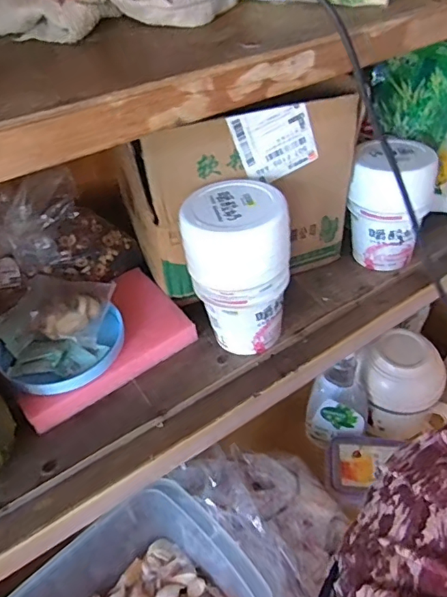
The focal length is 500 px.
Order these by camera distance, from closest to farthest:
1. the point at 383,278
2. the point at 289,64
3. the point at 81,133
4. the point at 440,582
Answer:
the point at 440,582 → the point at 81,133 → the point at 289,64 → the point at 383,278

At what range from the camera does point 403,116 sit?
609 mm

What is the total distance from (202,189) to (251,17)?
152 millimetres

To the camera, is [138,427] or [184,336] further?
[184,336]

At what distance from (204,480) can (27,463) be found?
0.188m

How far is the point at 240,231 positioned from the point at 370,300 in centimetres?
23.1

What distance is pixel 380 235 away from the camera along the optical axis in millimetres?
569

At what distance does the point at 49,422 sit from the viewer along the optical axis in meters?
0.476

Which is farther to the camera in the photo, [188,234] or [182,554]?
[182,554]

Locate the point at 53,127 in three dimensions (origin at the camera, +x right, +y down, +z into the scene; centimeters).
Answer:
(-9.1, -9.2, 26.8)

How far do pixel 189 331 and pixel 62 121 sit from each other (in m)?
0.300

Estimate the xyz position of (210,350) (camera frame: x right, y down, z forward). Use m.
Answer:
(-0.013, 0.054, 0.534)

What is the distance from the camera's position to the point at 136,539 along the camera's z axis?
65.8 centimetres

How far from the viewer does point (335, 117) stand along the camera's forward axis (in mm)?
474

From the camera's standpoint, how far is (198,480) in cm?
55.5

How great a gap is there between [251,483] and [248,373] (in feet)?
0.703

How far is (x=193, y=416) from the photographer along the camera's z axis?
0.480 m

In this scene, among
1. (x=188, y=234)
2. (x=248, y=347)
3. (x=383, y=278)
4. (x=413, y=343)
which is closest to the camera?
(x=188, y=234)

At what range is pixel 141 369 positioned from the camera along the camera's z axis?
1.698ft

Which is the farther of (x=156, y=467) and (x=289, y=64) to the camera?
(x=156, y=467)

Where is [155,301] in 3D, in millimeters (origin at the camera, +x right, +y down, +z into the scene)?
(-74, 2, 555)

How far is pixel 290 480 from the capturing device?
651 millimetres

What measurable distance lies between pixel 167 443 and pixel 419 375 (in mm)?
402
